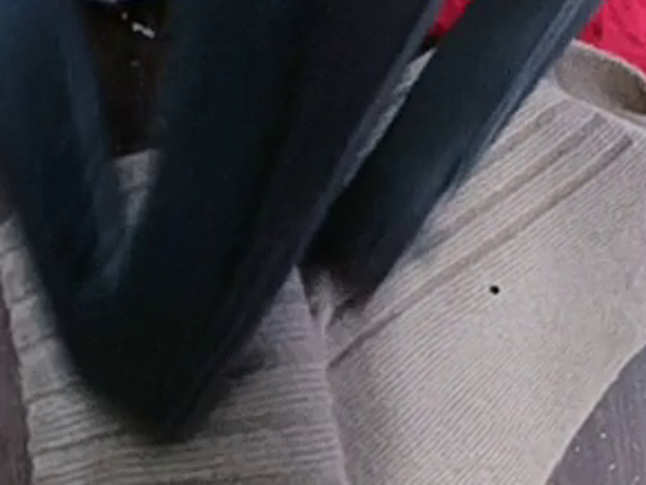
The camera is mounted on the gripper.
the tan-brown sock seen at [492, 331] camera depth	140 millimetres
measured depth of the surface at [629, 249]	157 millimetres
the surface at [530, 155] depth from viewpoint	149 millimetres
